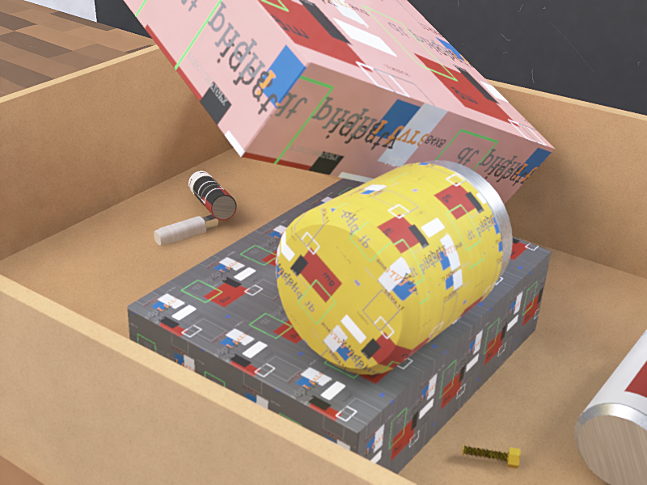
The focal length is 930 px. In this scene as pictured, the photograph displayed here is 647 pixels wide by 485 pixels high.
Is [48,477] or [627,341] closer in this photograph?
[48,477]

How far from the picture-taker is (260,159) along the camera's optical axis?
46.0 cm

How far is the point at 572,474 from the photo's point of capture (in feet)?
1.628

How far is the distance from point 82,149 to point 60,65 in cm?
40.8

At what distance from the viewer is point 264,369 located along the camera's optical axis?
0.470 meters

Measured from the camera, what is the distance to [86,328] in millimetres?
410

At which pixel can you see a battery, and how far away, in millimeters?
(212, 196), 723 millimeters

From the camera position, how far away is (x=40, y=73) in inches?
41.77

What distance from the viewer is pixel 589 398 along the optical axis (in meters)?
0.551

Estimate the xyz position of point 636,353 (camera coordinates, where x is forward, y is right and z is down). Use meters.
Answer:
(0.512, 0.172, 0.061)

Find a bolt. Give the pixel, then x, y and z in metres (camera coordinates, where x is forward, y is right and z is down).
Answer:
(493, 454), at (0.500, 0.092, 0.114)

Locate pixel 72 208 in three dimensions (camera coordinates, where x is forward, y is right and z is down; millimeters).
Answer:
(732, -198, -27)

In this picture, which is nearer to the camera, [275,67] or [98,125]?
[275,67]

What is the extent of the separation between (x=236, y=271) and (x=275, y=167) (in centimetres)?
30.0

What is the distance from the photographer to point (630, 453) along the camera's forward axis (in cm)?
46.8

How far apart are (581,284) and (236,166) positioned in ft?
1.084

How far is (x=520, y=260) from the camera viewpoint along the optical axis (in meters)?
0.570

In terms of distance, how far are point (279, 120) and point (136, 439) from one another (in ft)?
0.533

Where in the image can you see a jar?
[392,263]

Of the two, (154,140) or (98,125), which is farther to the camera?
(154,140)

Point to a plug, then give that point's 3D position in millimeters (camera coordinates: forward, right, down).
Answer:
(184,229), at (712, -106, -10)
